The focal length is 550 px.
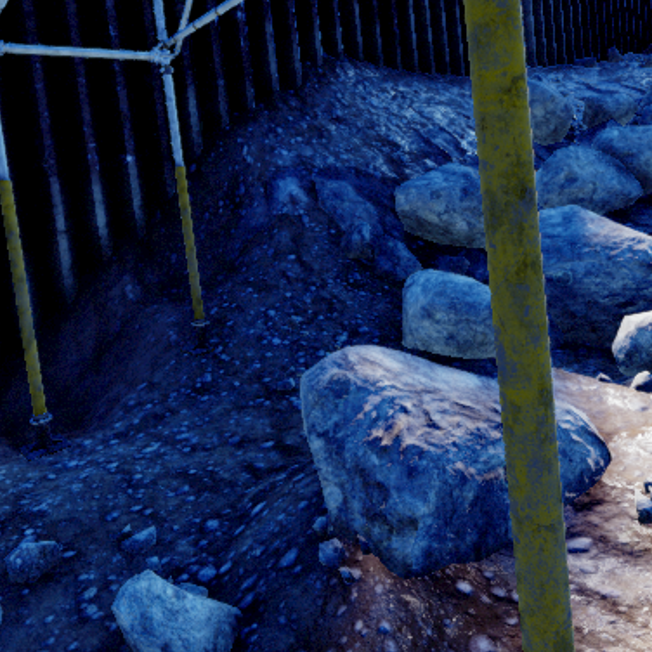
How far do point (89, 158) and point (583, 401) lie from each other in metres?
5.78

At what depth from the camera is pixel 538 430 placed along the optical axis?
1103 mm

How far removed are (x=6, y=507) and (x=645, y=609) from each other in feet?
10.8

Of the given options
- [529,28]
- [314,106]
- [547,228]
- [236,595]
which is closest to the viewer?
[236,595]

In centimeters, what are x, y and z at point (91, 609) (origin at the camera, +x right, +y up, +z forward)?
(-101, -117, 247)

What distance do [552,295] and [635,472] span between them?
2165mm

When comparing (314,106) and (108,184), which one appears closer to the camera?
(108,184)

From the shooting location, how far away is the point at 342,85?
8.46m

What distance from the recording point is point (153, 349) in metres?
5.55

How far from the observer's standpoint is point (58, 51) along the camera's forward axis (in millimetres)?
3909

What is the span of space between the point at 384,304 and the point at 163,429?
243 centimetres

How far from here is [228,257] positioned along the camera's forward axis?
657cm

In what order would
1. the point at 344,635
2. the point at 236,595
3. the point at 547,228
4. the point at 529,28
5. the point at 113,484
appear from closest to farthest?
the point at 344,635
the point at 236,595
the point at 113,484
the point at 547,228
the point at 529,28

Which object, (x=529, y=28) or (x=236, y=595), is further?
(x=529, y=28)

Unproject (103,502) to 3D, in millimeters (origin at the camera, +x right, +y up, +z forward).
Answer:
(-1319, -1003, 3329)

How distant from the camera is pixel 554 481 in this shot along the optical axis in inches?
44.7

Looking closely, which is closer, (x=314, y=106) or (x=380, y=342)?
(x=380, y=342)

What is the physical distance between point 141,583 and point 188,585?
0.50 meters

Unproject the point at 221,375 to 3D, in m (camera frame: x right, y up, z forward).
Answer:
(-0.92, -0.39, 4.83)

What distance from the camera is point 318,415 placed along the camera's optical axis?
2400 mm

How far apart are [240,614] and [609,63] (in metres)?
16.3

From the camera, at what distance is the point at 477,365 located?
4.32m

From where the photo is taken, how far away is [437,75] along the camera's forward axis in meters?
10.6
